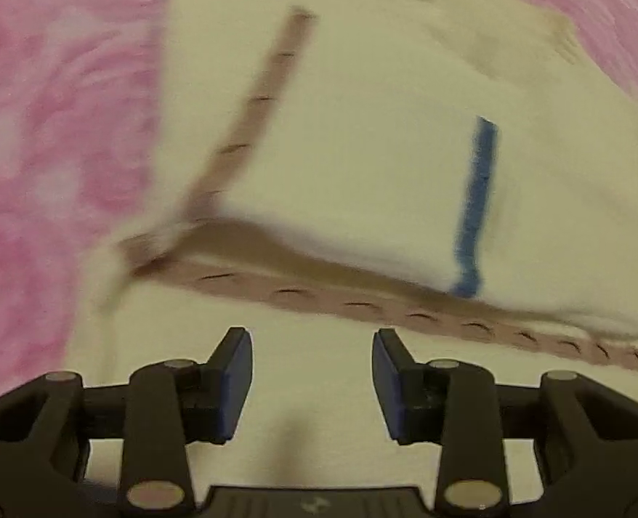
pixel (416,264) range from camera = 26.9 centimeters
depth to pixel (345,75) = 29.9 centimeters
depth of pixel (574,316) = 29.9 centimeters
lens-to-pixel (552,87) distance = 37.1 centimeters
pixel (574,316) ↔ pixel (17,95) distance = 33.6 centimeters
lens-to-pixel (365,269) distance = 25.8 centimeters
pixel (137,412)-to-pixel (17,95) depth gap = 15.7 centimeters
